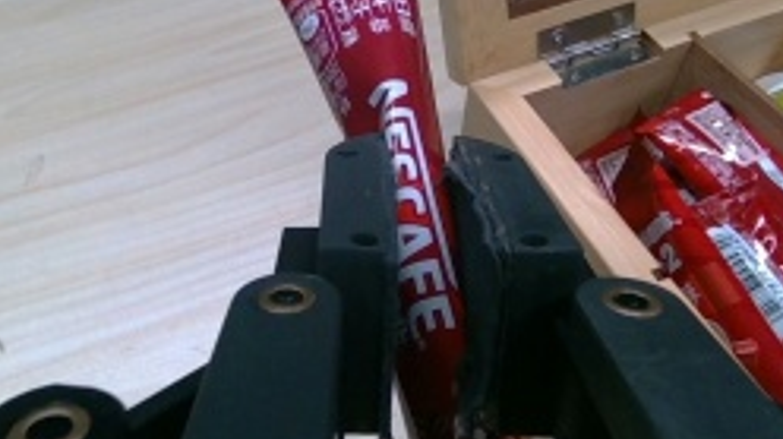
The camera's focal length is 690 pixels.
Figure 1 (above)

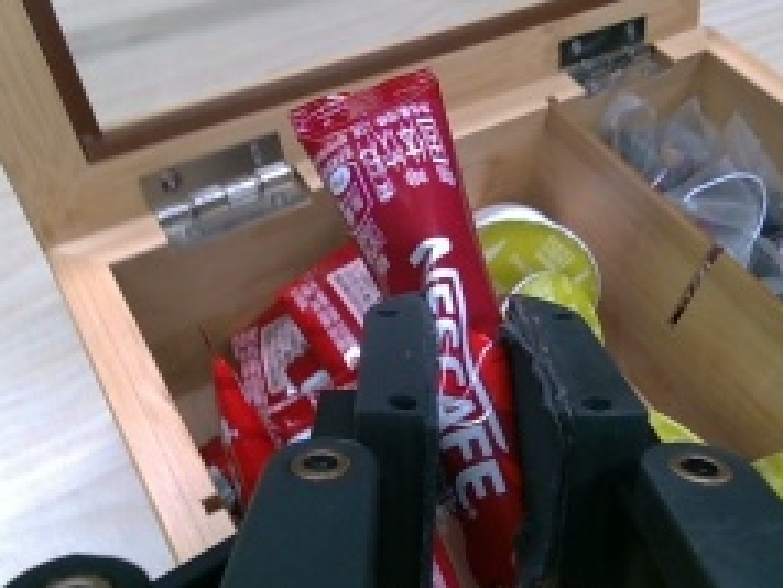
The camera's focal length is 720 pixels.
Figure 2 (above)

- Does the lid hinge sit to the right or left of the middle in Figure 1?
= right
